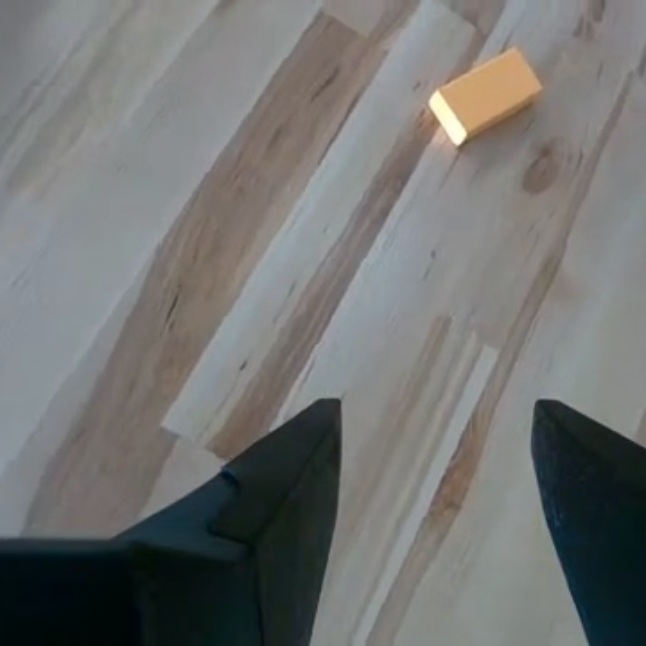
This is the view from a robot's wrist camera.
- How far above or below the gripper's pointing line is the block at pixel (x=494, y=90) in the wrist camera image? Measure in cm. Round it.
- up by 7 cm
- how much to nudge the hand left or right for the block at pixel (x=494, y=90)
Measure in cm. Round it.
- right by 4 cm
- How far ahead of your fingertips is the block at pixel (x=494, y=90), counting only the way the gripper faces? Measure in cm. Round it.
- approximately 25 cm
